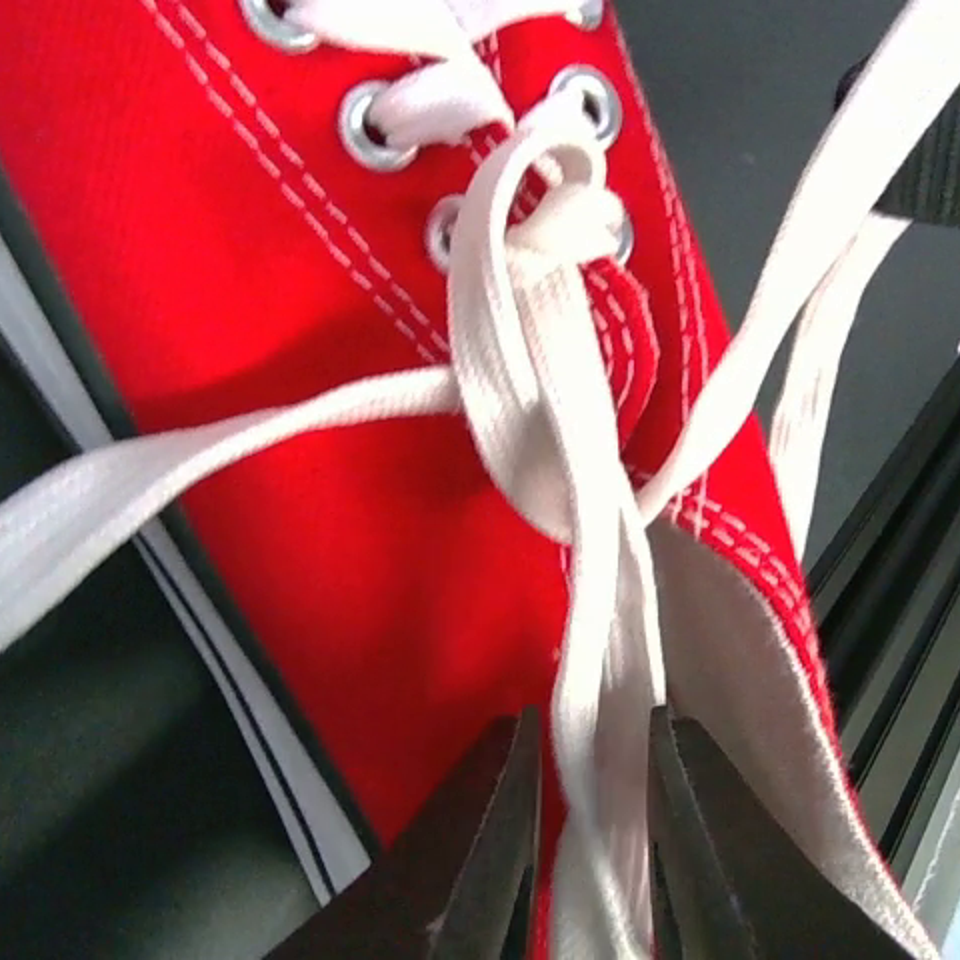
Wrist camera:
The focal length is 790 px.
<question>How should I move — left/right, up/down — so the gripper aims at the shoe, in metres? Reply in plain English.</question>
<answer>0.025 metres to the left and 0.058 metres up should do it.</answer>
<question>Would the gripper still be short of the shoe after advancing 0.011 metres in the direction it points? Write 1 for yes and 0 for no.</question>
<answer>1</answer>
